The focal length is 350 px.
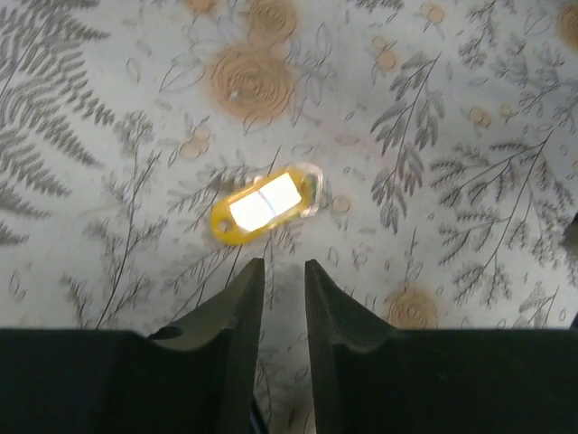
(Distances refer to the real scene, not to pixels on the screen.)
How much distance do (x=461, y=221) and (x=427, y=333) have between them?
166 millimetres

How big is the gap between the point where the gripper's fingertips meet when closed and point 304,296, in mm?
22

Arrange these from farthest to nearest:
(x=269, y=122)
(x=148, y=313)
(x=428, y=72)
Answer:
(x=428, y=72)
(x=269, y=122)
(x=148, y=313)

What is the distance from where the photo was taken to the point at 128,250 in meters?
0.15

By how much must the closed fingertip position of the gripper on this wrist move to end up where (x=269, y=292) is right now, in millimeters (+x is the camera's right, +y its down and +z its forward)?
(-6, 14, 11)

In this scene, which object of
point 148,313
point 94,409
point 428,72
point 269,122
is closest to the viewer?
point 94,409

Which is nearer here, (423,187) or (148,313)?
(148,313)

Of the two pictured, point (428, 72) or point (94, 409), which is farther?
point (428, 72)

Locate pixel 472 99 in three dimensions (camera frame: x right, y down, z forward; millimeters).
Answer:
(104, -70, 199)

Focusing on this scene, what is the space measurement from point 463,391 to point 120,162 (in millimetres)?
165

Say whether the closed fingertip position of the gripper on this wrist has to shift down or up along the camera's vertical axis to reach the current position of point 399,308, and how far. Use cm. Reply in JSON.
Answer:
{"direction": "down", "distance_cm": 2.3}

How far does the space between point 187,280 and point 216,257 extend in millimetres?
16

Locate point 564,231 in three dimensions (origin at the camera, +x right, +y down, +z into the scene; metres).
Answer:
(0.151, 0.006, 0.192)

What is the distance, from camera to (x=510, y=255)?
18.4 centimetres

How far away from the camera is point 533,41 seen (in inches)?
8.46

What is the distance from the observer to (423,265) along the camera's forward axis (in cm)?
17.5

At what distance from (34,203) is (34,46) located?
76 millimetres

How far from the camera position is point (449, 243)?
179mm

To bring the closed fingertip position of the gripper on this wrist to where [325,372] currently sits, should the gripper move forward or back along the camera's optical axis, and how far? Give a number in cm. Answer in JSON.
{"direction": "back", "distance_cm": 7.3}

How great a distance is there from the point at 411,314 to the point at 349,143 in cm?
9.0

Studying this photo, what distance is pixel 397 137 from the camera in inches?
7.33

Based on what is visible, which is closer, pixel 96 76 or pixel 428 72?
pixel 96 76

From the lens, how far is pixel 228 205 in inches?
6.27

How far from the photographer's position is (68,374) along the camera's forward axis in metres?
0.03

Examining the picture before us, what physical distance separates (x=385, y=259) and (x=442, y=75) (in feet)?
0.37

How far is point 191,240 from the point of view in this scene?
0.520 ft

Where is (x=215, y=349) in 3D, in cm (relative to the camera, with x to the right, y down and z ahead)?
(-1.3, 2.2, 6.1)
